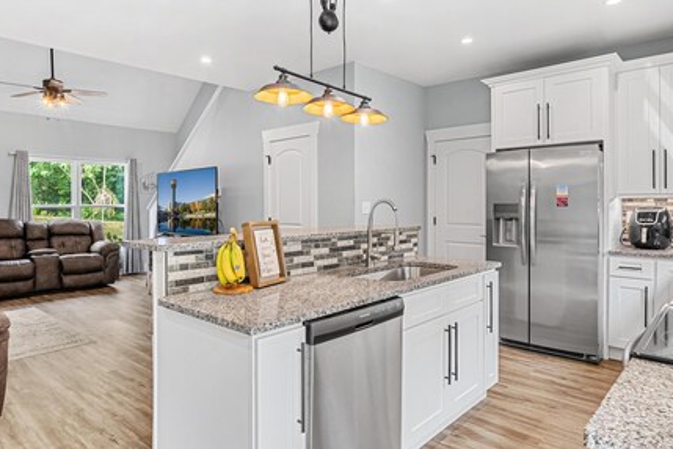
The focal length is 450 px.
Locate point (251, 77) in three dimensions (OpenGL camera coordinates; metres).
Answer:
(-0.96, 1.67, -5.06)

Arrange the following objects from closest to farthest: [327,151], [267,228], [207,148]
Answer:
[267,228] < [327,151] < [207,148]

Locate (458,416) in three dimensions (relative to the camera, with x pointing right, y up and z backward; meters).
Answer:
(0.73, -1.14, -2.76)

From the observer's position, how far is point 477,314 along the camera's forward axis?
2882 mm

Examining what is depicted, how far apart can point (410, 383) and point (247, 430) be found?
3.20ft

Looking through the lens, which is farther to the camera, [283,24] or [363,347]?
[283,24]

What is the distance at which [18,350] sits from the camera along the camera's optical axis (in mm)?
3969

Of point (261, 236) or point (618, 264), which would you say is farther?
point (618, 264)

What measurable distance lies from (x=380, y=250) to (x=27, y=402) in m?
2.53

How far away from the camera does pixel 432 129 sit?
208 inches

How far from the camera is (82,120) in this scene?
7.68 metres

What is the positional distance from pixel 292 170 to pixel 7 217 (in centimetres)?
502

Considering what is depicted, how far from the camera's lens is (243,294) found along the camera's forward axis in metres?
2.03

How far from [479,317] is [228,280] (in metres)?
1.67

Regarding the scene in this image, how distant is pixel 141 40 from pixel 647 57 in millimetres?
4319

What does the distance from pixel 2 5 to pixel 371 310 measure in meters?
3.38

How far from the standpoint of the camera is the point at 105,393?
3138mm

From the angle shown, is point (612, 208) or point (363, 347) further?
point (612, 208)

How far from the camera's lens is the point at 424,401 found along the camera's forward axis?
240 cm

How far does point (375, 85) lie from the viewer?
4.68m

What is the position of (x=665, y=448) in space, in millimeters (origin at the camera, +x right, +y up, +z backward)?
(545, -368, -768)

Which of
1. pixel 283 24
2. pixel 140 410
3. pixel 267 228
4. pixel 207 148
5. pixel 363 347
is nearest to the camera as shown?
pixel 363 347

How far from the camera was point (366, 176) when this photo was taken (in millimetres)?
4617
